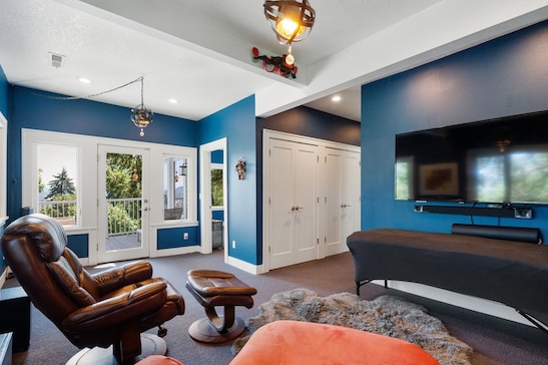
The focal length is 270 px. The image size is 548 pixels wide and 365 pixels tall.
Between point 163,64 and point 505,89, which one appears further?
point 163,64

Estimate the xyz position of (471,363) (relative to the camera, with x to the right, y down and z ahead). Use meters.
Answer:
(1.41, 1.30, 1.90)

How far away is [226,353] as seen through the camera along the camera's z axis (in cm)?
203

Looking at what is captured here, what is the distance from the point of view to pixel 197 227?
18.2ft

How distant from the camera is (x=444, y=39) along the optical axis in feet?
7.35

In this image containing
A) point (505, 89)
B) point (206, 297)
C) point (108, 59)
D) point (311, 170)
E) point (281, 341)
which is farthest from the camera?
point (311, 170)

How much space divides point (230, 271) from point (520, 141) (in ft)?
12.4

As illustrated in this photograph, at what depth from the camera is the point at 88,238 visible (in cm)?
441

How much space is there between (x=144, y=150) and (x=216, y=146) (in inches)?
52.1

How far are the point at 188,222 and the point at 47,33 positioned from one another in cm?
365

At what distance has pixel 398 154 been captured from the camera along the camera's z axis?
3159 mm

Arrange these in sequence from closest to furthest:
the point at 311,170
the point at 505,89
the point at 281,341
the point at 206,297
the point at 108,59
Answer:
the point at 281,341
the point at 206,297
the point at 505,89
the point at 108,59
the point at 311,170

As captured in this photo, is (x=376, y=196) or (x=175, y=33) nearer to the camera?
(x=175, y=33)

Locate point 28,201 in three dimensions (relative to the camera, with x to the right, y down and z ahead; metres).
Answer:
(-3.62, 0.28, 3.95)

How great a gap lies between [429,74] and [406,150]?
2.80 ft

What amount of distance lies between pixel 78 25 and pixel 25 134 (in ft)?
8.13

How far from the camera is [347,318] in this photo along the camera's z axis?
8.11 feet

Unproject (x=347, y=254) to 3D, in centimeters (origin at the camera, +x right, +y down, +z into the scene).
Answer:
(142, 140, 523)

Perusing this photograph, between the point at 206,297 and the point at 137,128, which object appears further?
the point at 137,128

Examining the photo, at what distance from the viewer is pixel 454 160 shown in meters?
2.72

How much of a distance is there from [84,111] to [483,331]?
5879 millimetres

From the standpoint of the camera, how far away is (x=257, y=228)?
163 inches

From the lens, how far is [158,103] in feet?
15.2
